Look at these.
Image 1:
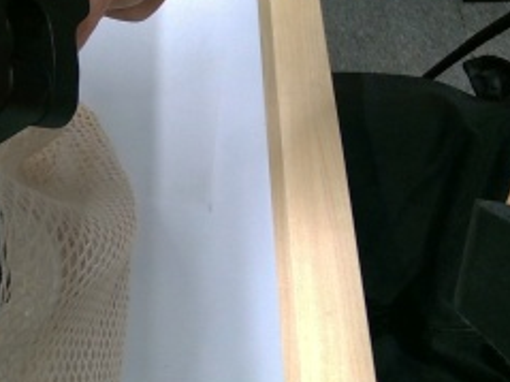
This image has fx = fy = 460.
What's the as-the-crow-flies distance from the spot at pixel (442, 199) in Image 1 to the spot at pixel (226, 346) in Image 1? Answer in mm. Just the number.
246
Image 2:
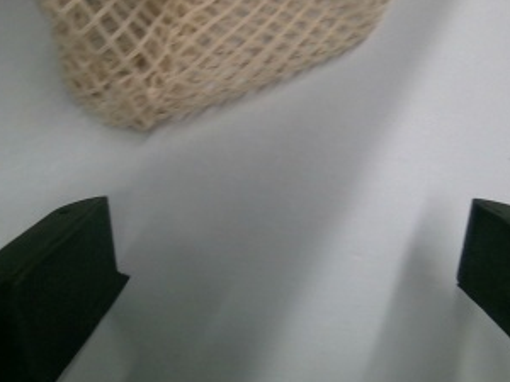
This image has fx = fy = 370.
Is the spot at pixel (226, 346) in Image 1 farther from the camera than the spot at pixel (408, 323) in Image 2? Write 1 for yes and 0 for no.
1
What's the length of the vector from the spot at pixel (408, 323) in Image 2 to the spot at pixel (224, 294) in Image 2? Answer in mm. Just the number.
50
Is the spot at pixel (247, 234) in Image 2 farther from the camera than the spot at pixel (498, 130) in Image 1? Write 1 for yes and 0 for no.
0
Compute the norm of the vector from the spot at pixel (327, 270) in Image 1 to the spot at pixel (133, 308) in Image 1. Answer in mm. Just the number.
116
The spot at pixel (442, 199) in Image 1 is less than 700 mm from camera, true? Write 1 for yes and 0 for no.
1
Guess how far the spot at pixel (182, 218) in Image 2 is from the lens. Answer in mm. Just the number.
108
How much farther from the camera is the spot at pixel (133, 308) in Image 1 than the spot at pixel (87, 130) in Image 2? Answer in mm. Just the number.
133
